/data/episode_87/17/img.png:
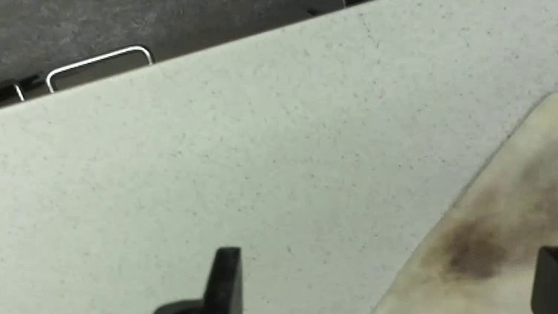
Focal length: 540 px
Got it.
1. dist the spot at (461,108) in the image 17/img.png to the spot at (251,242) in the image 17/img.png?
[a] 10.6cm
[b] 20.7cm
b
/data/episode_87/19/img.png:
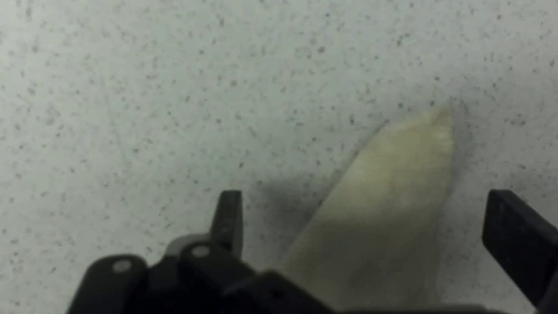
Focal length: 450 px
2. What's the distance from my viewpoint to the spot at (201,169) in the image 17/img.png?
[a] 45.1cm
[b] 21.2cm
a
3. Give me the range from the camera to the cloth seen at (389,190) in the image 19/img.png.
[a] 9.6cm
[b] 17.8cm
b
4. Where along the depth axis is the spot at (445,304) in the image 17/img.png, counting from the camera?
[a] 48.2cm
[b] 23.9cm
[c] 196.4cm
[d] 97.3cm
a
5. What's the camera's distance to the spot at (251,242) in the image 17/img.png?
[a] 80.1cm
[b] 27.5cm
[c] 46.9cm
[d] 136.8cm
c
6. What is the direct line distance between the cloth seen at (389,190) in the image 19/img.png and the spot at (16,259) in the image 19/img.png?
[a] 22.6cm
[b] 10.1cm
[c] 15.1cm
c
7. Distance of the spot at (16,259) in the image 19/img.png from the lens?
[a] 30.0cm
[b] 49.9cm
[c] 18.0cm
c
